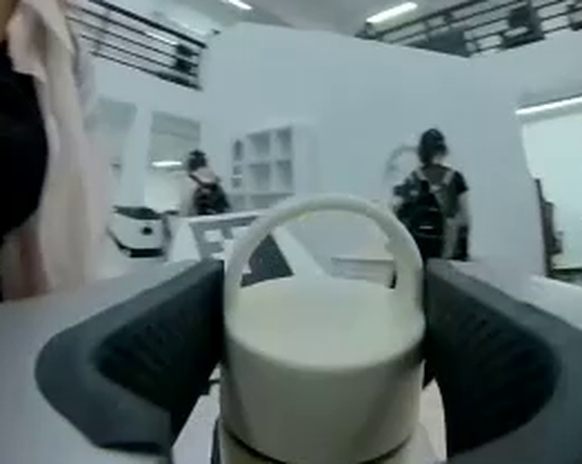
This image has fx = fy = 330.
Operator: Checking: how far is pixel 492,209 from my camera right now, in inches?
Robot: 85.0 inches
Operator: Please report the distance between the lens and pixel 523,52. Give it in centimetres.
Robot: 302.1 centimetres
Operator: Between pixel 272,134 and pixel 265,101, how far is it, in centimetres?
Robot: 44.7 centimetres
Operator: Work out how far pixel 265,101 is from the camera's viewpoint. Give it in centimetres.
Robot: 349.2 centimetres
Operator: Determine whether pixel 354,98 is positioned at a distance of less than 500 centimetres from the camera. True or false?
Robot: true
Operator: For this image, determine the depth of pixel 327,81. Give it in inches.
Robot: 117.1 inches
